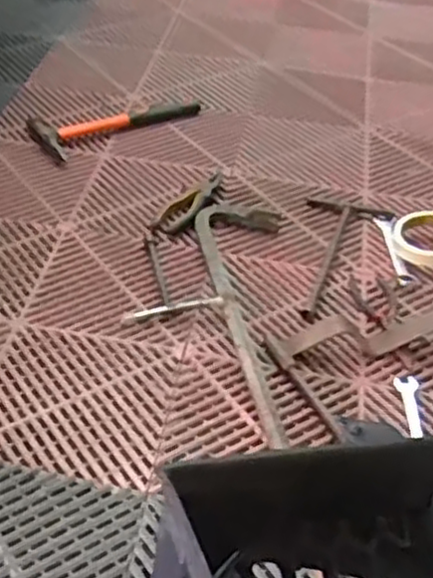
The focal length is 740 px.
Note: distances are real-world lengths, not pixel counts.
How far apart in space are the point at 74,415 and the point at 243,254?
358mm

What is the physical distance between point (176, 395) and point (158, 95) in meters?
0.755

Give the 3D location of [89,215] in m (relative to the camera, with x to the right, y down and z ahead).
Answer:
(-0.182, -0.103, 1.053)

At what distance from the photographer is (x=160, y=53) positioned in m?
1.533

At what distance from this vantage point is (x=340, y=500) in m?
0.441

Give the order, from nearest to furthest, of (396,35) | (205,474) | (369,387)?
(205,474)
(369,387)
(396,35)

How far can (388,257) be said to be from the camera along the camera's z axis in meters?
1.036

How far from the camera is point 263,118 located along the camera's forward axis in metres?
1.357

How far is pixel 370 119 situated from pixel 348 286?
19.96 inches

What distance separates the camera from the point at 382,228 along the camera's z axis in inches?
42.95

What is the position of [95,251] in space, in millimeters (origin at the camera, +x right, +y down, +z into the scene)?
(-165, -50, 994)

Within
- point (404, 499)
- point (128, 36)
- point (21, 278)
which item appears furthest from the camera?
point (128, 36)

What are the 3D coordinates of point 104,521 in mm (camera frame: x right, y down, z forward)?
(-104, 216, 662)

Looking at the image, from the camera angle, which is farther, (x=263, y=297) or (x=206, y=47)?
(x=206, y=47)

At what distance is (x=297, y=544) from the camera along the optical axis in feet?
1.429

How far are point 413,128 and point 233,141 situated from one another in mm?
330

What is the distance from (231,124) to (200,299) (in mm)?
506

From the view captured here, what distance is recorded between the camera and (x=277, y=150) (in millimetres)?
1256

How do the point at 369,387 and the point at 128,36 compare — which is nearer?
the point at 369,387

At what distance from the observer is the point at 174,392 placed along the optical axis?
2.634 feet

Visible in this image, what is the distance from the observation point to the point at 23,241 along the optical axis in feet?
3.246

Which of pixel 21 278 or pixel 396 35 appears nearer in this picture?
pixel 21 278

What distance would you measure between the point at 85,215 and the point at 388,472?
27.68 inches
